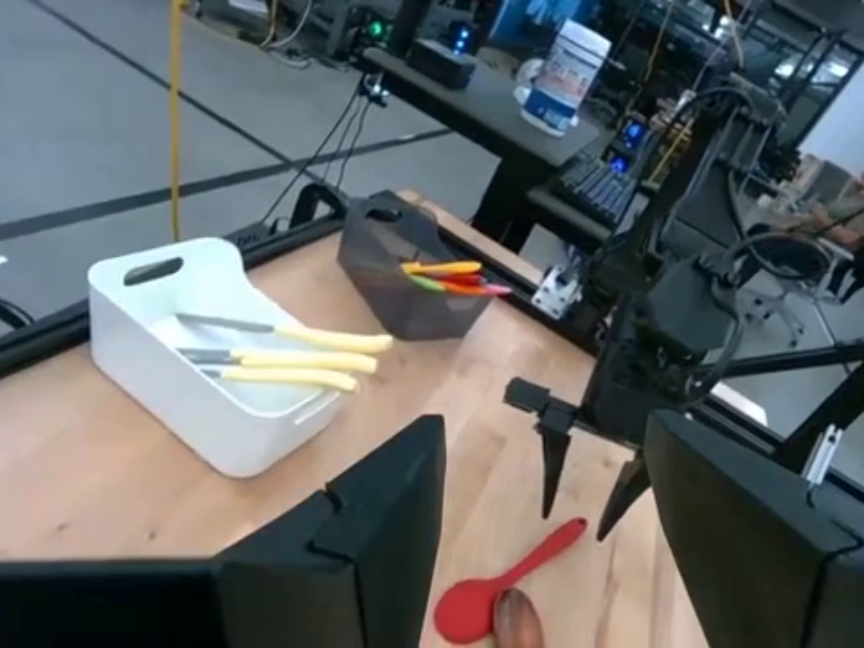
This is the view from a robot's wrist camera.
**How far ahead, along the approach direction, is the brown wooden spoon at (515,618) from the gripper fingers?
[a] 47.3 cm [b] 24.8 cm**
b

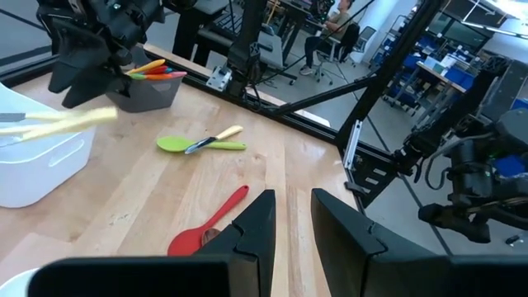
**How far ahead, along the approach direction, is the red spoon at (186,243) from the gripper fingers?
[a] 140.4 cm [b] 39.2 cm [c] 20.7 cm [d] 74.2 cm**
c

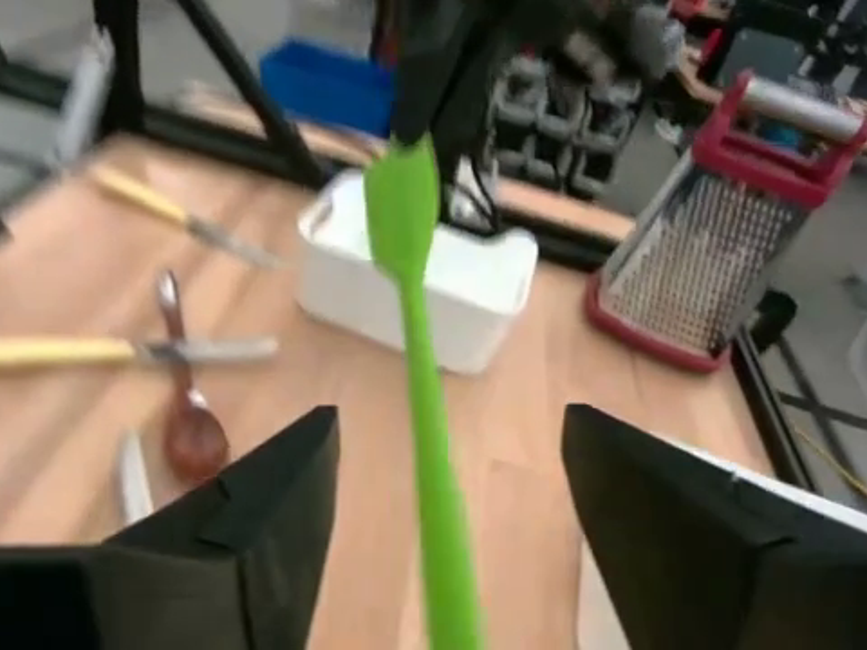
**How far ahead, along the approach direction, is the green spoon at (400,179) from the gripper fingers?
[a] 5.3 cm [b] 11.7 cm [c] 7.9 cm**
b

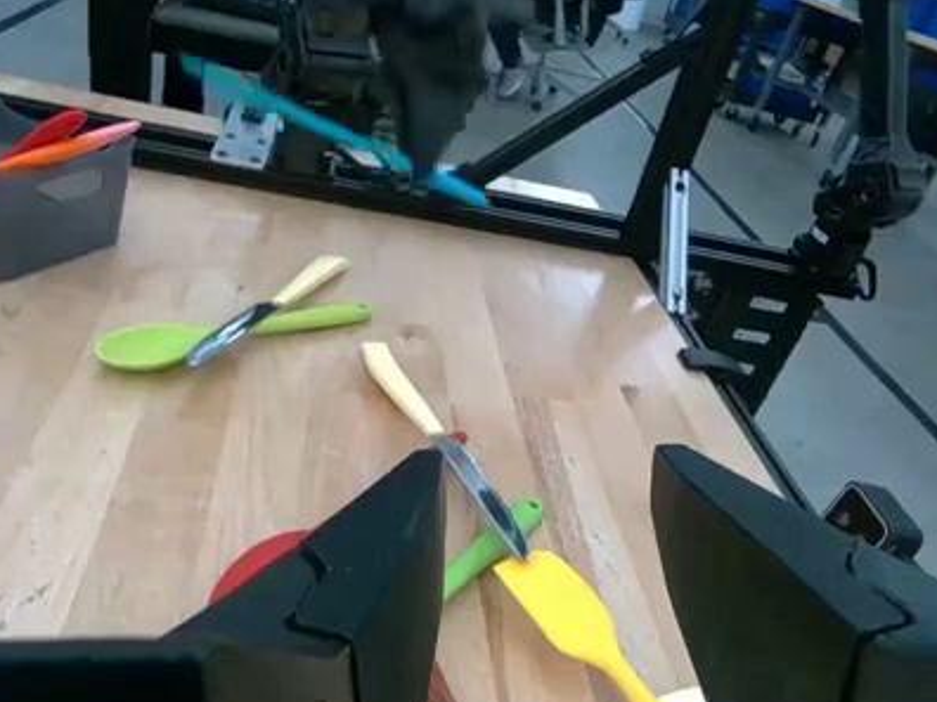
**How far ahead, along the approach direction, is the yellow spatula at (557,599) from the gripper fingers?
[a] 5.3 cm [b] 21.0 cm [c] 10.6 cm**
b

